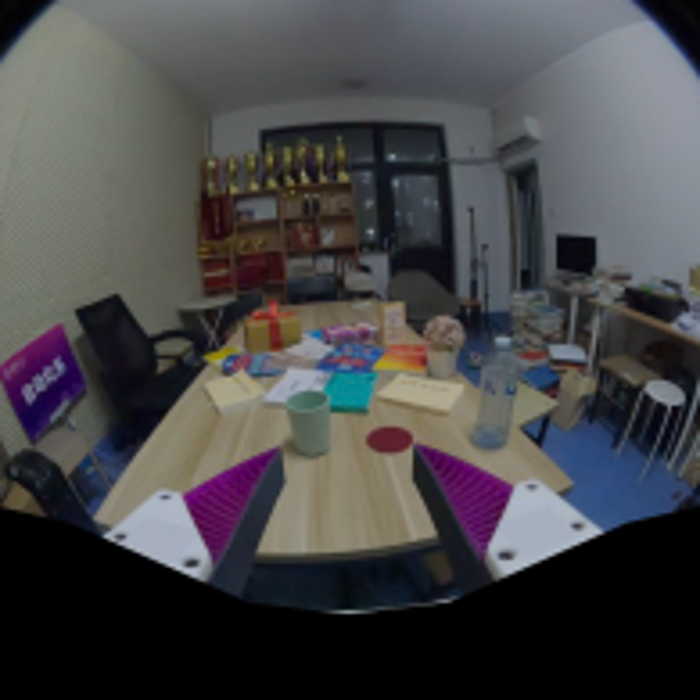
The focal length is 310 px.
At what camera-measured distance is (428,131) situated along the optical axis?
10.908 ft

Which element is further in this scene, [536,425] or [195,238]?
[195,238]

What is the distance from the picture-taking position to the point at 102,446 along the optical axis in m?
1.478

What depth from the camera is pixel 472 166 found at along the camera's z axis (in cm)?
349.6

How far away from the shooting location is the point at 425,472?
0.126 meters

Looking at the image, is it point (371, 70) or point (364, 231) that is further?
point (364, 231)

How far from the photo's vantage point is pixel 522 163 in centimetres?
290.5

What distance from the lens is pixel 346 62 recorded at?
2.139 metres

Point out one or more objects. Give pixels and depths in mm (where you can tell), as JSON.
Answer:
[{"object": "small dark red disc", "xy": [389, 443], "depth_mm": 610}, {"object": "gift box", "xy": [263, 328], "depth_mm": 1130}, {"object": "long wooden table", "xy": [342, 486], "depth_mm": 496}, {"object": "pale grey-green cup", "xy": [306, 421], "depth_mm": 554}, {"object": "desk", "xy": [669, 324]}]

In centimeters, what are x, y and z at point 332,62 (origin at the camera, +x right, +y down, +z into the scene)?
(-18.4, -286.0, 211.7)

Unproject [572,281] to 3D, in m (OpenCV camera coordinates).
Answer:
(2.189, -0.627, 2.448)

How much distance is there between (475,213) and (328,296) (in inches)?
96.82

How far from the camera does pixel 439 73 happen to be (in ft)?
7.563

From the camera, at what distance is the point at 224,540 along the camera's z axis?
3.05 inches

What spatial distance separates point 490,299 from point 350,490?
425.4 cm

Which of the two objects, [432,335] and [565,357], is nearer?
[432,335]

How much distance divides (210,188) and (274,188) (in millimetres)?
834

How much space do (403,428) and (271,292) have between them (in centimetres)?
334.0
